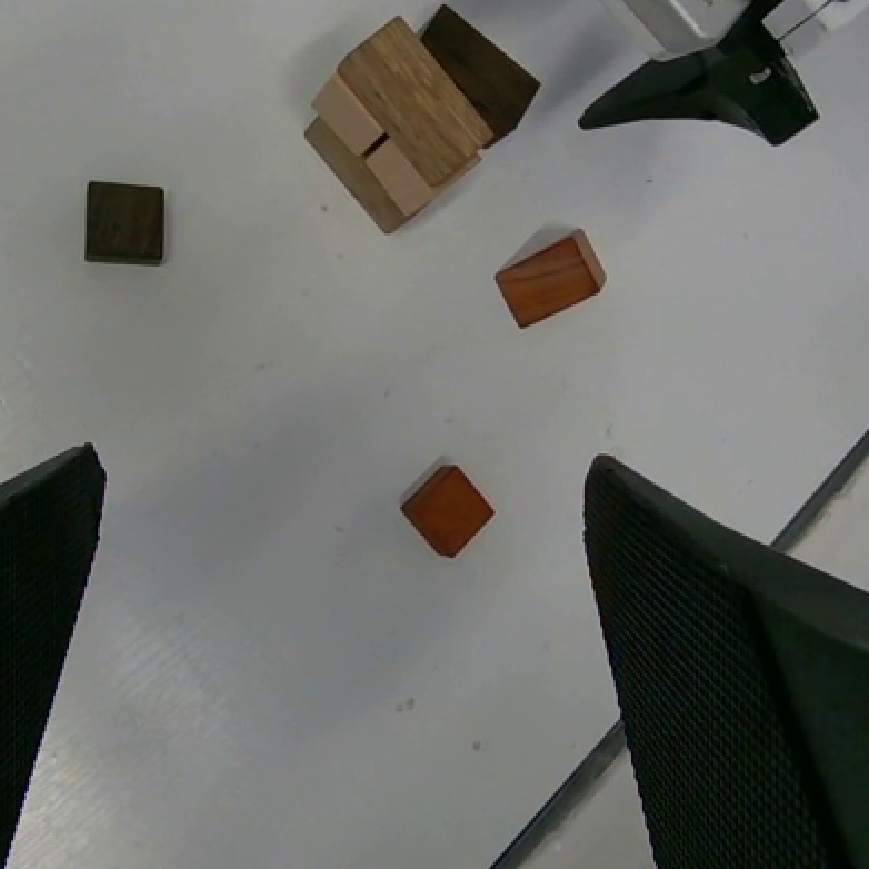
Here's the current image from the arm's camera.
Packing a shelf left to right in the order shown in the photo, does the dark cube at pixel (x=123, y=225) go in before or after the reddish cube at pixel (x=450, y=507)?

Before

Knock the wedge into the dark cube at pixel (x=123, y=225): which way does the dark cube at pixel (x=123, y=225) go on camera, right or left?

Left

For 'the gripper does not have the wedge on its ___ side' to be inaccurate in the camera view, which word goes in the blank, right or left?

Right

